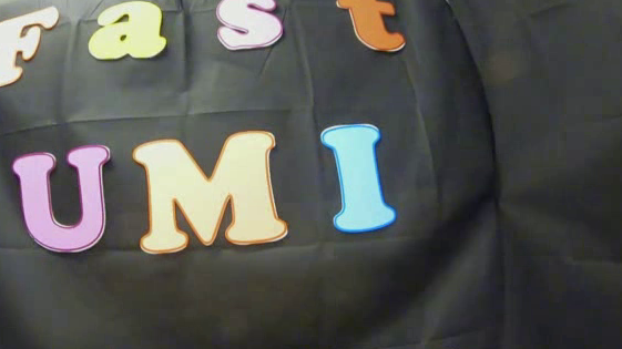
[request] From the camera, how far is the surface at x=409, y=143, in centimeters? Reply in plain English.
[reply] From where the picture was taken, the surface at x=409, y=143 is about 99.0 centimeters away.
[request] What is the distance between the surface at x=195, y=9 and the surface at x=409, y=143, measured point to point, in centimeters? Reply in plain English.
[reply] The straight-line distance between the surface at x=195, y=9 and the surface at x=409, y=143 is 76.8 centimeters.
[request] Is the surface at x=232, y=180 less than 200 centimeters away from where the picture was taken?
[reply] Yes.
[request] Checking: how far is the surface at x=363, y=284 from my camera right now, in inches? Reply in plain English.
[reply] The z-distance from the camera to the surface at x=363, y=284 is 34.7 inches.
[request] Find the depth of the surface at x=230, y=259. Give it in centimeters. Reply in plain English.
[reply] The camera sees the surface at x=230, y=259 at a depth of 82.8 centimeters.
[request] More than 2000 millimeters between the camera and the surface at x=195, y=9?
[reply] No.
